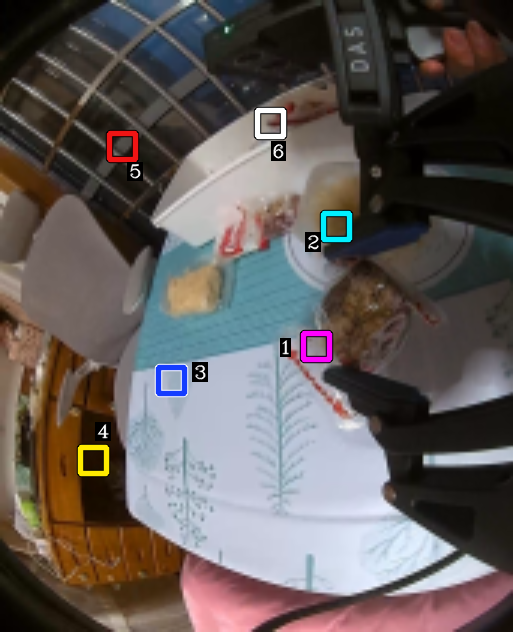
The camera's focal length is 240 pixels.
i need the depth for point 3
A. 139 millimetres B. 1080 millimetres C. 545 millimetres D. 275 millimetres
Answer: D
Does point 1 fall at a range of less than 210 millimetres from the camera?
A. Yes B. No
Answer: A
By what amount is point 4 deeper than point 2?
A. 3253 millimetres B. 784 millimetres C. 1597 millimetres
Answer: B
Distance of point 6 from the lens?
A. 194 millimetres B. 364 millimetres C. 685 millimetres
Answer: A
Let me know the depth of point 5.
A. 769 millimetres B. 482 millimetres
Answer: B
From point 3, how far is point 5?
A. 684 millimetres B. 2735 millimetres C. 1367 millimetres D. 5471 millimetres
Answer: A
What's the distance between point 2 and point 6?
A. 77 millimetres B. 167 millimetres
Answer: B
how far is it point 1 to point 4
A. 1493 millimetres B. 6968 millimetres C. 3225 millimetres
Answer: A
